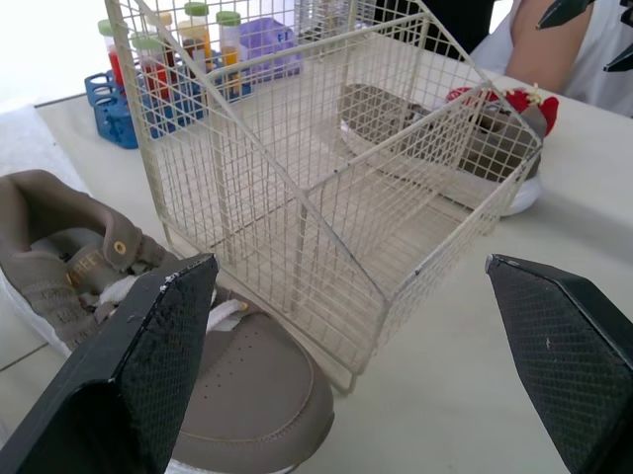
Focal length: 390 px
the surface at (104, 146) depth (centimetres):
46.1
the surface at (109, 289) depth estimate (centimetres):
22.6
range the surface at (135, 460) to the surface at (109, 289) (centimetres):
18.9
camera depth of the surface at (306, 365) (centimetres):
21.7
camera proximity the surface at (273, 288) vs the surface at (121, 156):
surface at (273, 288)
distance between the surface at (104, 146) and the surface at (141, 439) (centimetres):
48.1
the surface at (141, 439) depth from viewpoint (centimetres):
6.1
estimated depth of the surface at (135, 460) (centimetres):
6.1
